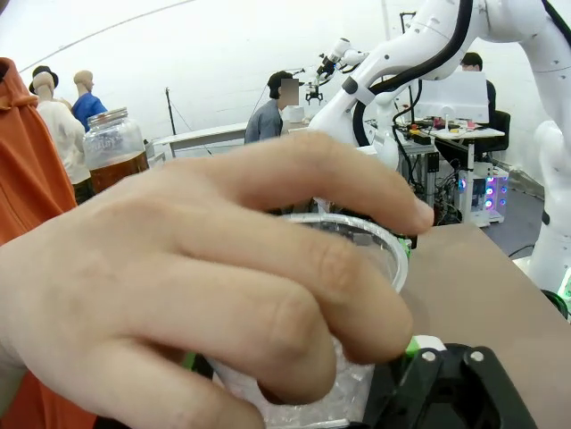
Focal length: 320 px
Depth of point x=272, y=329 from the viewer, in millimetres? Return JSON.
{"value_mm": 70}

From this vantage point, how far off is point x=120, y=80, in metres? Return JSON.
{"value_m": 3.311}

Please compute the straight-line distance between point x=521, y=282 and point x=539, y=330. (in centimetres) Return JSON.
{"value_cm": 13.6}

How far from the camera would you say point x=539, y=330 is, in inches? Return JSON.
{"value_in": 15.8}

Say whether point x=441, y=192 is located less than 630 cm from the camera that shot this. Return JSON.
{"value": true}

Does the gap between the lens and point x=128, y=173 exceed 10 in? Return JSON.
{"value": true}

